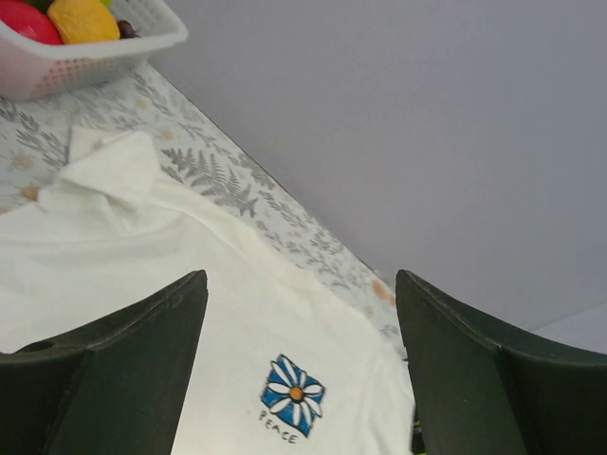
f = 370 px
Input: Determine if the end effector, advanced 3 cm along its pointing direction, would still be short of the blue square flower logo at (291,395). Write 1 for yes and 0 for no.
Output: 1
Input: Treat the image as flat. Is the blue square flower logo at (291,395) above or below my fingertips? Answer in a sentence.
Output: The blue square flower logo at (291,395) appears below the fingertips in the image.
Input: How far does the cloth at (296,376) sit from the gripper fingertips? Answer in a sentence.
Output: It's 33.0 cm.
